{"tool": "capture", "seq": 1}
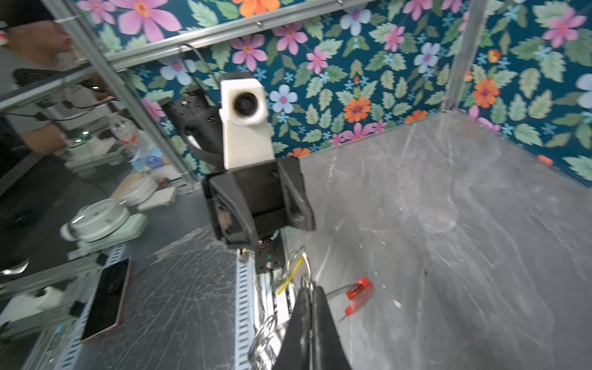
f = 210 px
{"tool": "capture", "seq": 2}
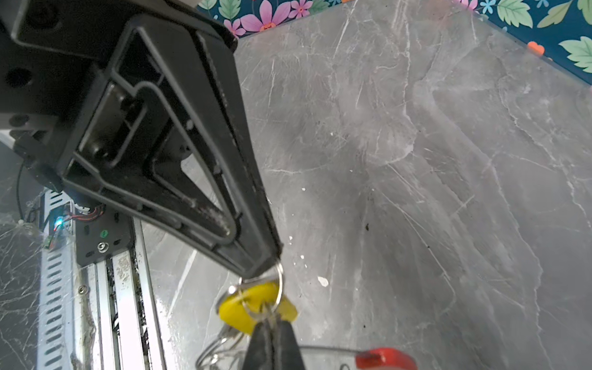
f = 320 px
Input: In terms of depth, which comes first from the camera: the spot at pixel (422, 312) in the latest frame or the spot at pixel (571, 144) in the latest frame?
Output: the spot at pixel (422, 312) in the latest frame
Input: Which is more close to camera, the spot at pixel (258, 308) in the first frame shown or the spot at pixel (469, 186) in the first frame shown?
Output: the spot at pixel (258, 308) in the first frame shown
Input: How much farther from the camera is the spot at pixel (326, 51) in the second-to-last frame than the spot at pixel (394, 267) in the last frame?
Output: 23.1 cm
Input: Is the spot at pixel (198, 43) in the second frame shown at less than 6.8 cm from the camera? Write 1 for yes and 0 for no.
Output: 0
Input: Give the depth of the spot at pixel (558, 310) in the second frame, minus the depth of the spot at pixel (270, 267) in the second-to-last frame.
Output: -11.2 cm
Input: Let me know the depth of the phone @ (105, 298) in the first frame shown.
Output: approx. 49.0 cm
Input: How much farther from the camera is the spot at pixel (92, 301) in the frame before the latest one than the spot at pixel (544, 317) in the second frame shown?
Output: 12.7 cm
